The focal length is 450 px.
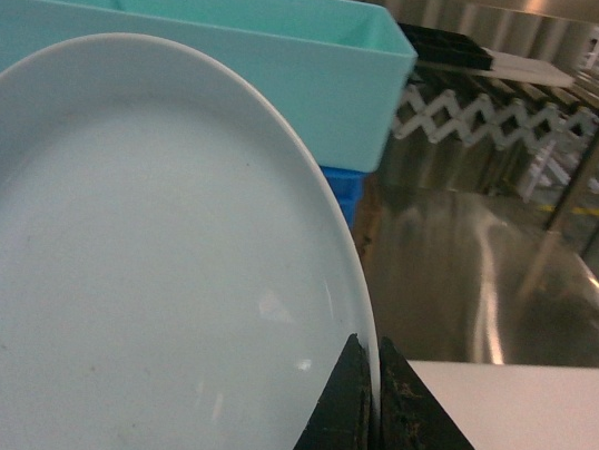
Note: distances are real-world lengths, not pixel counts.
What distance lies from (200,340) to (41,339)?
0.058 metres

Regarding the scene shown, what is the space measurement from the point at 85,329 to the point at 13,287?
0.032m

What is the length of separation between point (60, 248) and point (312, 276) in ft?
0.295

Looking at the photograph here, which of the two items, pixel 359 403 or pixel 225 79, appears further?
pixel 225 79

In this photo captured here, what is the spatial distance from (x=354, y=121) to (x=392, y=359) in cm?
30.0

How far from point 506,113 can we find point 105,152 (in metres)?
1.307

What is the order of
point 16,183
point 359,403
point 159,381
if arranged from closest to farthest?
point 359,403
point 159,381
point 16,183

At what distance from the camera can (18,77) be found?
134 millimetres

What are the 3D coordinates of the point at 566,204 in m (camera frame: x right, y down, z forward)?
(0.704, -0.055, 1.141)

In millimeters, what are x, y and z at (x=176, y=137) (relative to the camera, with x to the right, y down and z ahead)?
(-35, -25, 131)

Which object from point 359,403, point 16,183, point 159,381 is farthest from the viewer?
point 16,183

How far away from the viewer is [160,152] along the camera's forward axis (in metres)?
0.134

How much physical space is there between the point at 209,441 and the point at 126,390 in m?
0.031

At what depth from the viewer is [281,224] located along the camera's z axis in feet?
0.380

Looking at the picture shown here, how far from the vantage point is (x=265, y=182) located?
0.118m

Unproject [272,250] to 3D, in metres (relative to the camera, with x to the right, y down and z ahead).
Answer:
(-0.007, 0.007, 0.117)

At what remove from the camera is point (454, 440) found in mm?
66

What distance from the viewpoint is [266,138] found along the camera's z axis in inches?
4.30

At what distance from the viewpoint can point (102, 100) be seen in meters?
0.138

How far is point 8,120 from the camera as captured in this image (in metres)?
0.144

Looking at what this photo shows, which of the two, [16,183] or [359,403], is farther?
[16,183]

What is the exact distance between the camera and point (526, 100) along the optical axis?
125.4 cm
